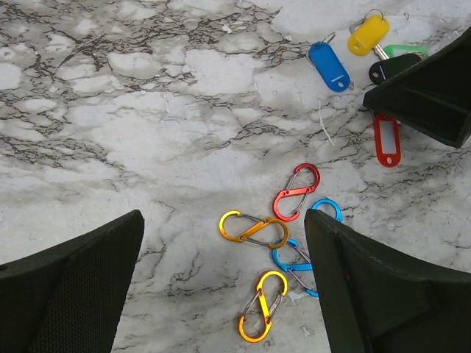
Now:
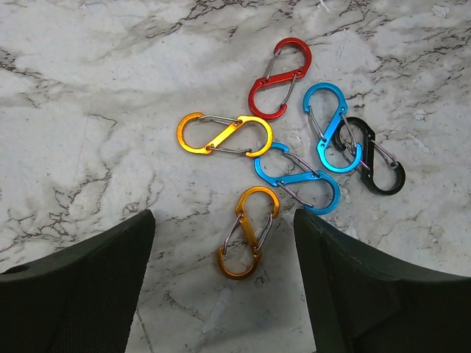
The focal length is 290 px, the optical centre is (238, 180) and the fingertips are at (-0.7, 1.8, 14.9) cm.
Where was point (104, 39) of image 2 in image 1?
[173, 146]
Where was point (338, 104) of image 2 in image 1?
[335, 213]
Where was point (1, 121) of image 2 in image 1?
[89, 199]
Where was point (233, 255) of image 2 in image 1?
[249, 322]
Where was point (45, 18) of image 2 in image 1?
[133, 126]
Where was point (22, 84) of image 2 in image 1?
[109, 172]
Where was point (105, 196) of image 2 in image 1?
[159, 266]
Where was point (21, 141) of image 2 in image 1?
[102, 216]
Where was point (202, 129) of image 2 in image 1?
[237, 222]
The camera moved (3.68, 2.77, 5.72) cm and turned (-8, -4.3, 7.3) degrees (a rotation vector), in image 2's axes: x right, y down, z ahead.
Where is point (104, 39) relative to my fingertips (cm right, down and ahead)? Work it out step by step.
Match in image 1: (173, 146)
Lens distortion: small
Corrected for the turn = (173, 146) rotated by (8, 4.3, -7.3) degrees = (188, 112)
Shift in x = 188 − 104 = 84 px
Pixels from centre = 188 − 238 = -50 px
Depth = (focal length × move right − pixels from centre × move ahead) ÷ shift = (290 × 3.68 − (-50) × 5.72) ÷ 84 = (1067.2 − (-286)) ÷ 84 = 1353.2 ÷ 84 = 16.1 cm
Right of the camera ≈ -7.6 cm
Down from the camera ≈ -8.0 cm
From the fingertips = (right, down, depth) − fingertips = (-7.6, -8.0, 16.1) − (-0.7, 1.8, 14.9) = (-6.9, -9.8, 1.2) cm
Between the fingers? no
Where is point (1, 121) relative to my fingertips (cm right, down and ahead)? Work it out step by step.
Match in image 1: (89, 199)
Lens distortion: small
Corrected for the turn = (89, 199) rotated by (8, 4.3, -7.3) degrees = (117, 175)
Shift in x = 117 − 1 = 116 px
Pixels from centre = 117 − 238 = -121 px
Depth = (focal length × move right − pixels from centre × move ahead) ÷ shift = (290 × 3.68 − (-121) × 5.72) ÷ 116 = (1067.2 − (-692.12)) ÷ 116 = 1759.32 ÷ 116 = 15.2 cm
Right of the camera ≈ -12.6 cm
Down from the camera ≈ -3.1 cm
From the fingertips = (right, down, depth) − fingertips = (-12.6, -3.1, 15.2) − (-0.7, 1.8, 14.9) = (-11.9, -4.9, 0.3) cm
Between the fingers? no
